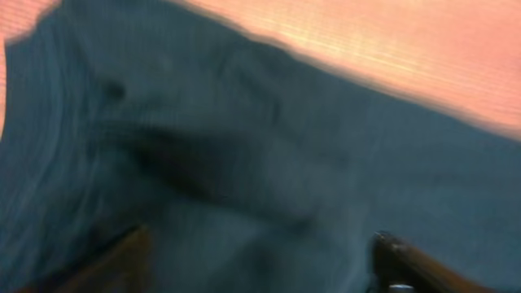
Question: The black garment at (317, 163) sideways from the fingers: how far?
[A] 1.6 inches to the left
[B] 1.6 inches to the right
Answer: [B]

Question: How much does the wrist need to advance for the fingertips to be even with the black garment?
[A] 3.6 inches
[B] 1.7 inches
Answer: [A]

